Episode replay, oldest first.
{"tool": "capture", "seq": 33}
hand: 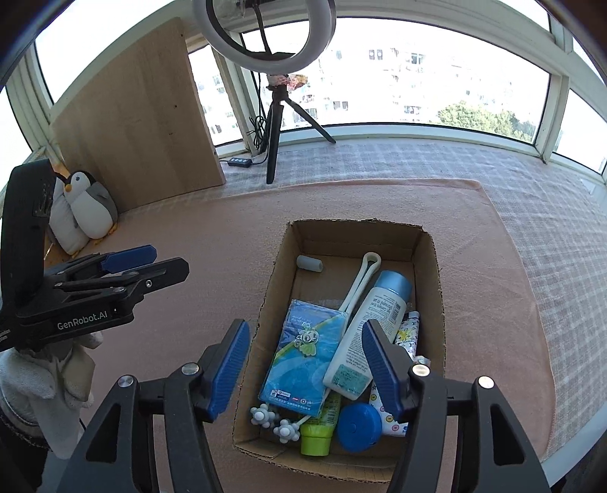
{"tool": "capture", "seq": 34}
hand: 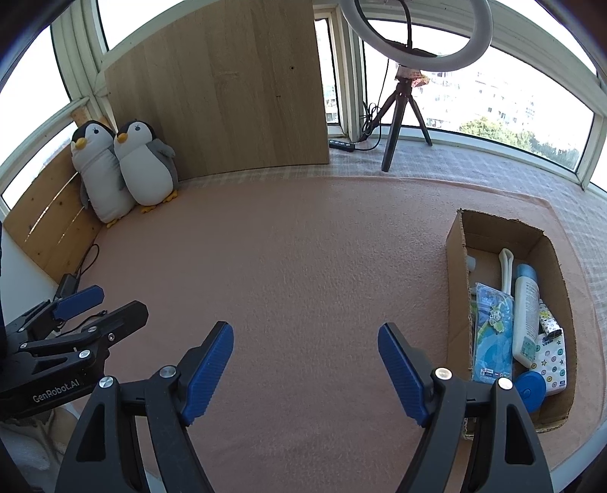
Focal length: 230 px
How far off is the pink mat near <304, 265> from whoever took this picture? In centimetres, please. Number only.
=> 30.9
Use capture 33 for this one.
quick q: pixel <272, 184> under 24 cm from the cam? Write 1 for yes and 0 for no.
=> 0
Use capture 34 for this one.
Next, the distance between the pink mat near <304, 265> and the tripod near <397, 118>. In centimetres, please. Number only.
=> 33.3
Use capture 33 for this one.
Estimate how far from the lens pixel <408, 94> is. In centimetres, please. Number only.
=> 42.1
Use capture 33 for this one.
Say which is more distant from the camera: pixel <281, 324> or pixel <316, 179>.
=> pixel <316, 179>
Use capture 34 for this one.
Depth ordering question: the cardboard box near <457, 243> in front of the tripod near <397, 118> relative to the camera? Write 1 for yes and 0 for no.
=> 1
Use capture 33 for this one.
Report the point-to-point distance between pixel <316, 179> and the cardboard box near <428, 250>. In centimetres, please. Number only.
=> 26.8
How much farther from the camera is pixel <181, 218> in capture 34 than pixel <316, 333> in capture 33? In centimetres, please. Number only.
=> 19.7
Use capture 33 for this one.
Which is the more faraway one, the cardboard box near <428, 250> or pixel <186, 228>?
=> pixel <186, 228>
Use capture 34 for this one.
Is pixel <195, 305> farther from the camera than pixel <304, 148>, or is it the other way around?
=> pixel <304, 148>
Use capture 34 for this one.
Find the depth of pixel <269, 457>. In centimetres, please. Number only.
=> 17.6
